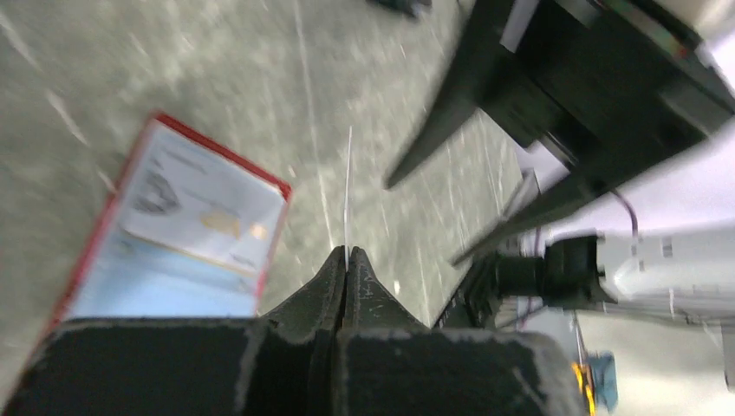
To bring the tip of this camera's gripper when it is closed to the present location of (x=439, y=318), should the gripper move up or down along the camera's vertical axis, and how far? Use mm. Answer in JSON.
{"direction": "down", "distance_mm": 107}

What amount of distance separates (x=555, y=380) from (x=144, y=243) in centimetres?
22.6

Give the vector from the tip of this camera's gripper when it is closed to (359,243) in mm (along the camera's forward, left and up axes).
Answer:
(190, 0, -13)

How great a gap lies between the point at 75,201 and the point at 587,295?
0.481 metres

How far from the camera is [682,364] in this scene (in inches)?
33.84

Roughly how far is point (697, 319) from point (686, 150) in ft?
2.490

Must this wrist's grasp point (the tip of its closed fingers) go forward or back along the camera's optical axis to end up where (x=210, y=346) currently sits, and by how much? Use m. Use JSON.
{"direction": "back", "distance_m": 0.117}

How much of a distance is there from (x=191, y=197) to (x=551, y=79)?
0.671 feet

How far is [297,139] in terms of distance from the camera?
0.299 m

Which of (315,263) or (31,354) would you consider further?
(315,263)

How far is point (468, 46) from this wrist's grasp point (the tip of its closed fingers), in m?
0.105

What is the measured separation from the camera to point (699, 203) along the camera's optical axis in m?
0.592

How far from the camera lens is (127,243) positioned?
202 millimetres

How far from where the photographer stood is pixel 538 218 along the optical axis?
0.554 feet

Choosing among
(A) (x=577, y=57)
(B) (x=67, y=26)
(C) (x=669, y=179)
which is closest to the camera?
(A) (x=577, y=57)

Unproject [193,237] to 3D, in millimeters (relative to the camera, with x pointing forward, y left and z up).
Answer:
(225, 104, -17)

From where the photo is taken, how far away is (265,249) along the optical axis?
256 millimetres

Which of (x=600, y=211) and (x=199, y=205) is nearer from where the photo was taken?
(x=199, y=205)

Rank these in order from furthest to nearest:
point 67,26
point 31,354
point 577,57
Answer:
point 67,26
point 31,354
point 577,57

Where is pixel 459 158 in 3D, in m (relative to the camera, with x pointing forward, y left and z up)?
(0.508, -0.127, 0.071)

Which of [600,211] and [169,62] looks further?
[600,211]

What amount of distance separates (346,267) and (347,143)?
23.9cm

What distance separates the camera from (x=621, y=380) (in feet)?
3.097

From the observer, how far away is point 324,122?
1.061ft

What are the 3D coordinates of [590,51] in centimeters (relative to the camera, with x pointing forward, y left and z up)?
(14.2, -8.6, 6.1)

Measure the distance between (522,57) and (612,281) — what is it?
33.9 centimetres

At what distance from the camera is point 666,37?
128 mm
